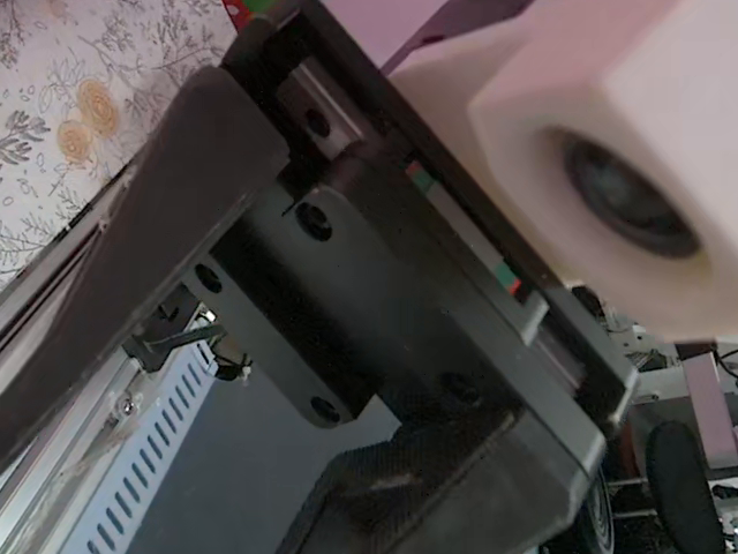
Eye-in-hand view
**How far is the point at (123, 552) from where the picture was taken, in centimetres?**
42.9 centimetres

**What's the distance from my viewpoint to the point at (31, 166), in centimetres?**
42.8 centimetres

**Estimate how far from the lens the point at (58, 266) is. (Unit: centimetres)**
43.7 centimetres

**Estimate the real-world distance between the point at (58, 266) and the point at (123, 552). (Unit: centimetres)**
15.7 centimetres

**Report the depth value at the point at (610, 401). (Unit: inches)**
6.4 inches

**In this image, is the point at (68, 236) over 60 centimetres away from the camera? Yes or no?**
no

